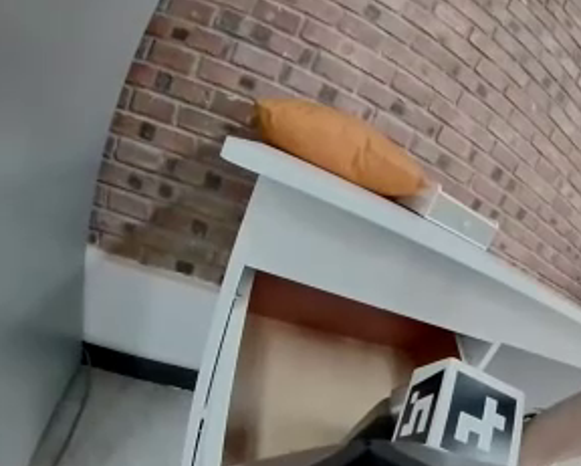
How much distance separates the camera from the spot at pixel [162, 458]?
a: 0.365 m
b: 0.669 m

b

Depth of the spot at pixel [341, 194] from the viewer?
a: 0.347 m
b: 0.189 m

b

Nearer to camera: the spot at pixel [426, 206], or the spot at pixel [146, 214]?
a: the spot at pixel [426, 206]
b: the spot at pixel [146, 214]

a

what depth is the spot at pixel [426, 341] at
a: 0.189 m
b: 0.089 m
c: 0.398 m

c

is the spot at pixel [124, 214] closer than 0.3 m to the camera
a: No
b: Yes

a

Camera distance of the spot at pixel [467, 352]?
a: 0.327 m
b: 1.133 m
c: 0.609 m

a

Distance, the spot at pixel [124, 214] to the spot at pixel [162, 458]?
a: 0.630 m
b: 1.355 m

a

